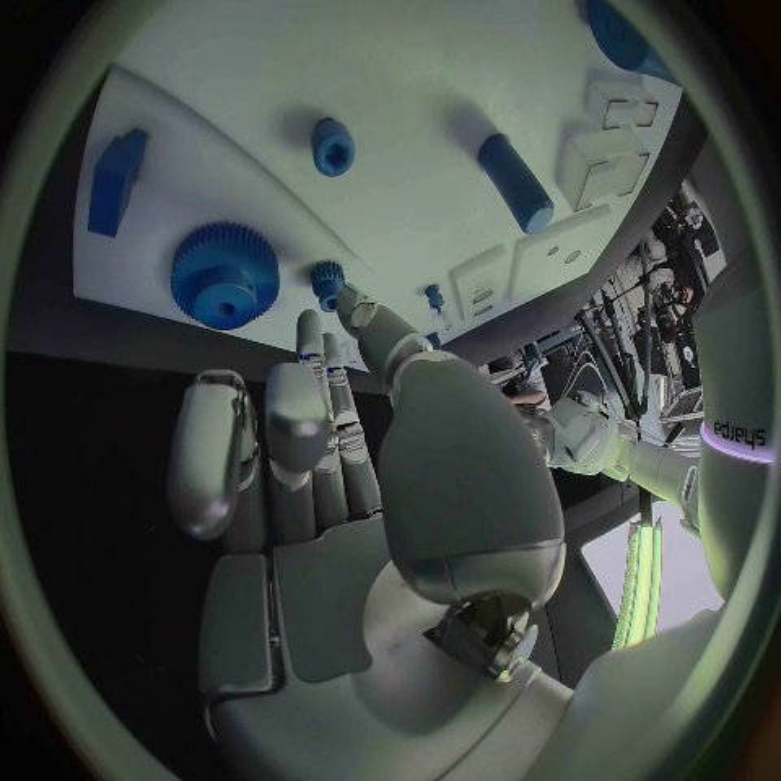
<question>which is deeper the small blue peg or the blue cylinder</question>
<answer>The small blue peg.</answer>
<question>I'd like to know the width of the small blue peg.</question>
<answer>Around 2.0 cm.</answer>
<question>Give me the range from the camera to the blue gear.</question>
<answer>Around 8.1 cm.</answer>
